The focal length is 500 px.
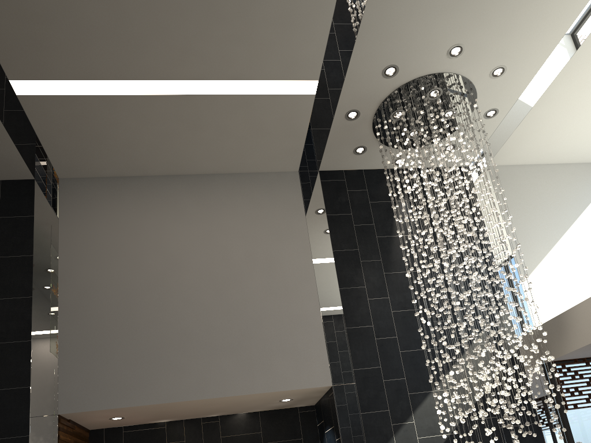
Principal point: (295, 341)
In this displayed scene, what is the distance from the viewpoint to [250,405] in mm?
6739

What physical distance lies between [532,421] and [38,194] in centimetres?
700

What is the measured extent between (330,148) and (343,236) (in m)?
1.18

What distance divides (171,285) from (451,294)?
3489 millimetres

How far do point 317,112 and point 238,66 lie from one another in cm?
118

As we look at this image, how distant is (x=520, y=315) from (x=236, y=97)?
4.64 m

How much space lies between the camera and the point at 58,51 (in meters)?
4.79

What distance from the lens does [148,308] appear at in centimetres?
617

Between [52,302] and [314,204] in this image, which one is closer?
[52,302]

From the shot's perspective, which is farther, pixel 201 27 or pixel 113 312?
pixel 113 312

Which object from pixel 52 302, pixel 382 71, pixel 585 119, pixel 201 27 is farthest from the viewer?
pixel 585 119

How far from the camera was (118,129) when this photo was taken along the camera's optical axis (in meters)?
5.86

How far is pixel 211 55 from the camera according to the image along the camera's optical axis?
507 centimetres

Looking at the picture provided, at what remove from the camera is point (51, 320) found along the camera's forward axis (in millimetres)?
5959

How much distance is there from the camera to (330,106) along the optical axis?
19.6 ft

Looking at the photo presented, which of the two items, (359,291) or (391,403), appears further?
(359,291)

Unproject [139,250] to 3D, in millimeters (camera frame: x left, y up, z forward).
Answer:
(1997, 1169, 6391)

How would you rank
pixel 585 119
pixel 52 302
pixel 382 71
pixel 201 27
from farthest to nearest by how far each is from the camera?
1. pixel 585 119
2. pixel 52 302
3. pixel 382 71
4. pixel 201 27

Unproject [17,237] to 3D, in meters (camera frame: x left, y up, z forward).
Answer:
(3.47, 1.29, 6.22)

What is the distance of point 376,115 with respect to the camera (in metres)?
6.21

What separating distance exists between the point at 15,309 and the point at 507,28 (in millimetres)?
6324

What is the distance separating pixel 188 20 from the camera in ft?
15.3

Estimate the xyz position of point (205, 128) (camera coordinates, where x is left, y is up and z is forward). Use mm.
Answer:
(1095, 2579, 6033)
